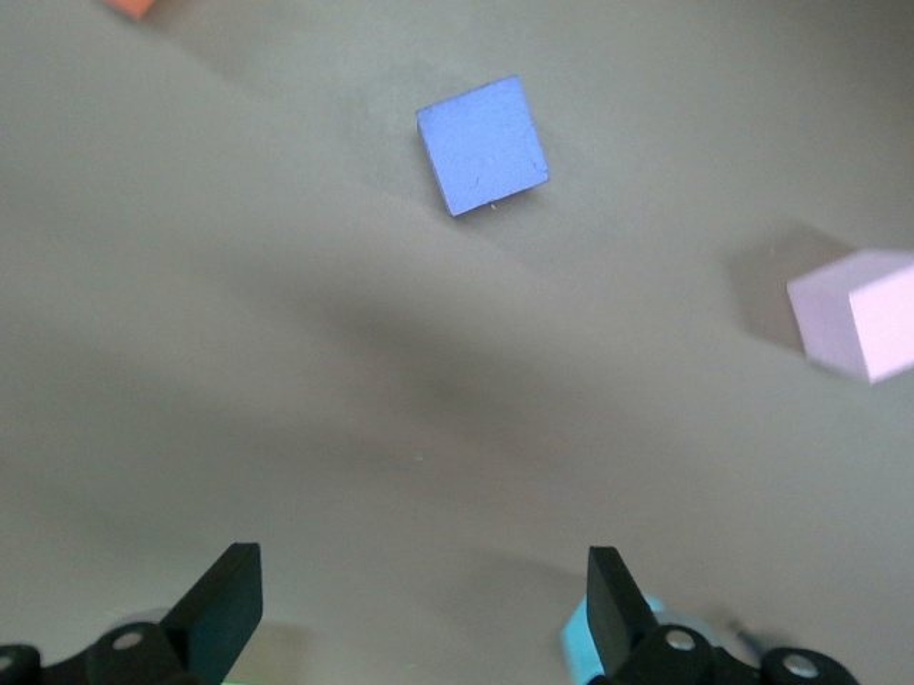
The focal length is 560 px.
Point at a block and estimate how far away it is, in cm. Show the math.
Position in the image: (480, 139)
Edges: (464, 93), (503, 197)
Apparent span = √((503 − 464)² + (197 − 93)²) = 111 px
Actual span ≈ 5.8 cm
Distance from the camera = focal length × actual span / apparent span = 560 × 5.8 / 111 = 29.3 cm
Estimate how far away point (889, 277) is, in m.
0.328
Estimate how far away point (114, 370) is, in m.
0.384
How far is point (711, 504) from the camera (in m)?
0.426
